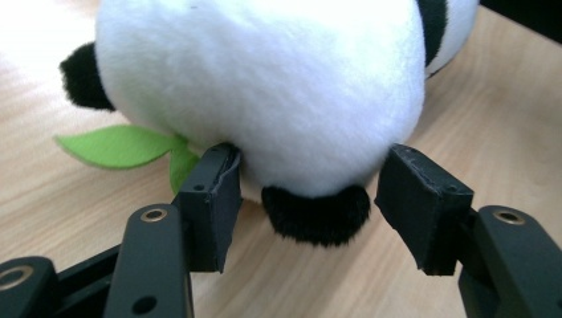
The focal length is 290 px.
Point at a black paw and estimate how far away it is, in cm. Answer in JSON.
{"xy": [322, 220], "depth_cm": 10.2}
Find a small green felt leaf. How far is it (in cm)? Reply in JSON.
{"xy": [184, 159], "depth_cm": 11.2}
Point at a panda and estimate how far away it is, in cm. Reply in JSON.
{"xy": [284, 77], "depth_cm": 9.2}
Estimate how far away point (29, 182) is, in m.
0.141
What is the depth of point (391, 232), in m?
0.164
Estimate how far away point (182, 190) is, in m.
0.069
